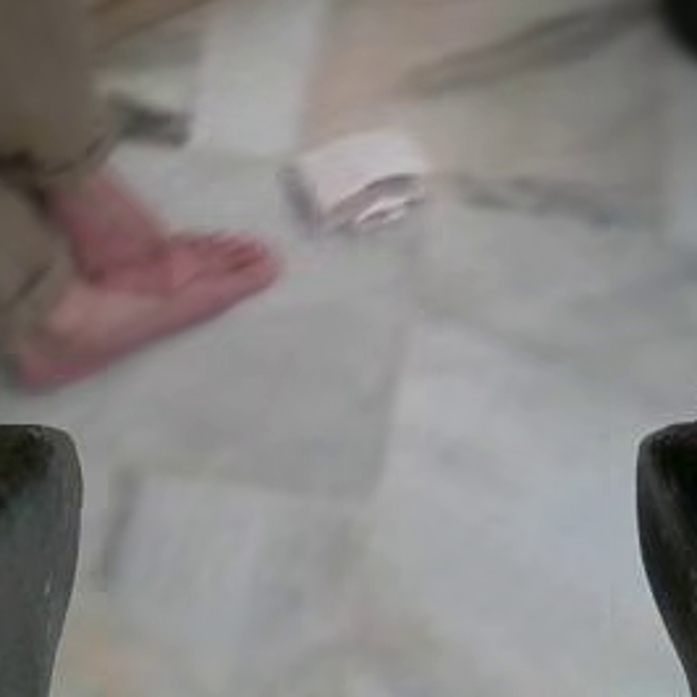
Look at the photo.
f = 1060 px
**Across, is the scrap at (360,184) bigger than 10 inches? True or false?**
False

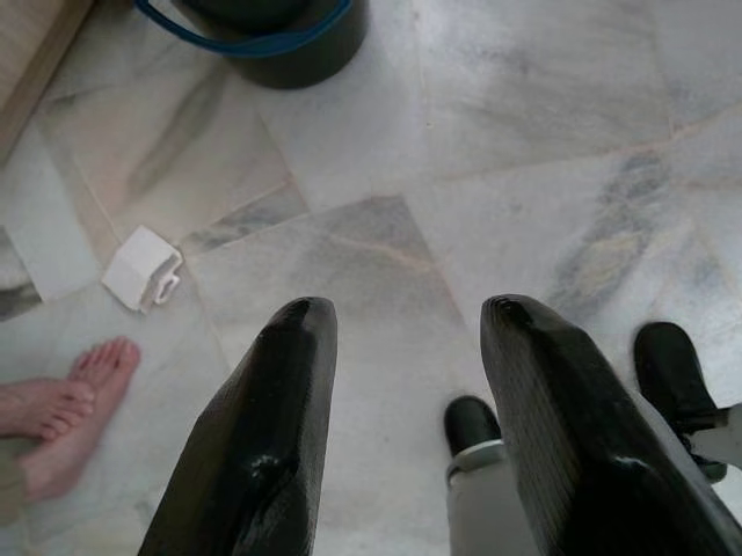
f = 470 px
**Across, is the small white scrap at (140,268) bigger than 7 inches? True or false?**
False

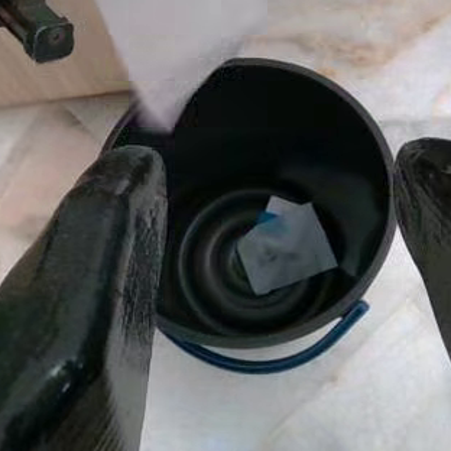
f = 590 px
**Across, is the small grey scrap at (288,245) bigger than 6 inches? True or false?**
False

